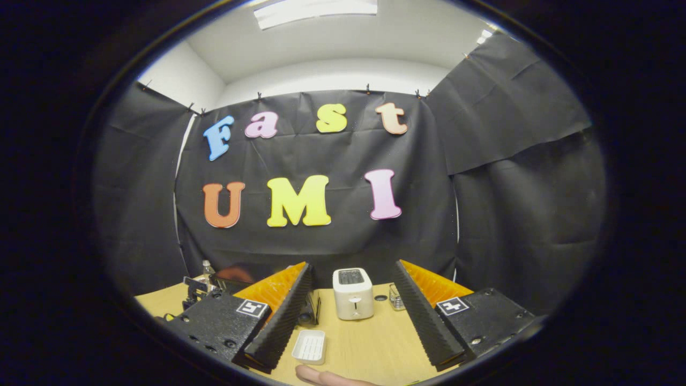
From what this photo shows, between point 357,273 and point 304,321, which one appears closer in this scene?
point 304,321

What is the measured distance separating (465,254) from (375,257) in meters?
0.540

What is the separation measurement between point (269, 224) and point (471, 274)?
1.199m

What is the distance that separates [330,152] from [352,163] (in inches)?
5.83

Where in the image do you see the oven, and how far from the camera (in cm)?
(310, 311), 40.4 cm

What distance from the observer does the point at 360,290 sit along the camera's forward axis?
48.2 centimetres

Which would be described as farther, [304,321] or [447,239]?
[447,239]

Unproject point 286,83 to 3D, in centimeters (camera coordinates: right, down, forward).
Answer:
(-46.5, -102.3, 102.4)

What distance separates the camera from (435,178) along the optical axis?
928mm

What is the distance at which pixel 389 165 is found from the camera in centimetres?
96.3

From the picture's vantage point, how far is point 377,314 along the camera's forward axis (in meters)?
0.506

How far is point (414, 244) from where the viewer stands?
0.899m

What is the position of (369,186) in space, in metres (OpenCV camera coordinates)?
(0.137, -0.070, 0.951)

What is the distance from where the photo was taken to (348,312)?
18.39 inches

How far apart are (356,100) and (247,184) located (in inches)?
37.83

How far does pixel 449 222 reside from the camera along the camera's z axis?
0.884m

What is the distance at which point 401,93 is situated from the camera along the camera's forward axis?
1042 millimetres
